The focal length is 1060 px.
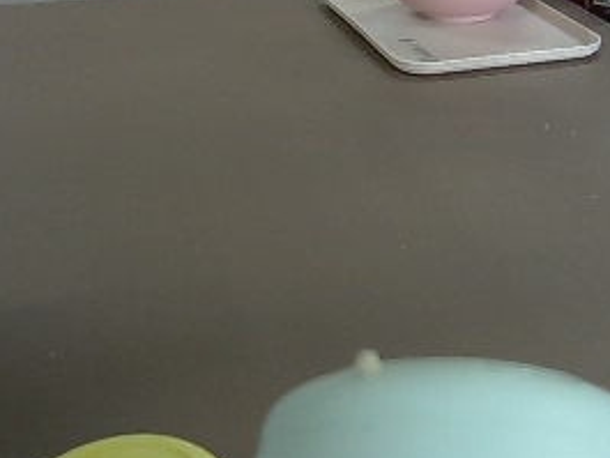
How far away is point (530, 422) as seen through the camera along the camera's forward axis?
13.4 centimetres

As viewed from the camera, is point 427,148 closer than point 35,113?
Yes

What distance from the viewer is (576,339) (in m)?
0.593

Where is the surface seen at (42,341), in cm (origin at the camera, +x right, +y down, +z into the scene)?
(-14.7, 6.3, 60.8)

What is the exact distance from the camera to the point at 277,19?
3.825 ft

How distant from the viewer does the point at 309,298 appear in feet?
2.106

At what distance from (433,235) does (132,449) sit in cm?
46.2

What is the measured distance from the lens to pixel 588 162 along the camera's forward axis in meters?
0.804

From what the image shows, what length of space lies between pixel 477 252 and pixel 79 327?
0.252 metres

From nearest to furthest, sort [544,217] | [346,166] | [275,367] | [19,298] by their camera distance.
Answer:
[275,367]
[19,298]
[544,217]
[346,166]

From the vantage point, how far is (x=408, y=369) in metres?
0.144

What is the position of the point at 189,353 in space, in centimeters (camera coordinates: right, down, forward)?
(-6.3, 6.8, 59.4)

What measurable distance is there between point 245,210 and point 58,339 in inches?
7.25

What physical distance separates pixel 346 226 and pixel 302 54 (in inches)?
14.85

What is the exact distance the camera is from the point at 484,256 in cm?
67.8

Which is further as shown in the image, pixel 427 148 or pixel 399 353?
pixel 427 148

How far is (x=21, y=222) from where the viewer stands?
2.424 feet

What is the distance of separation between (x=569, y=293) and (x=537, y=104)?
320 millimetres

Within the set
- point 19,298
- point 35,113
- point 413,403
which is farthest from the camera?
point 35,113

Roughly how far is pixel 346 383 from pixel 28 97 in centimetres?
86.5

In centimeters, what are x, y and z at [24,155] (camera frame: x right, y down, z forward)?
(-22.1, -5.9, 84.6)

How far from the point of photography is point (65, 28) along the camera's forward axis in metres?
1.159

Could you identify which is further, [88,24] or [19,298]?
[88,24]
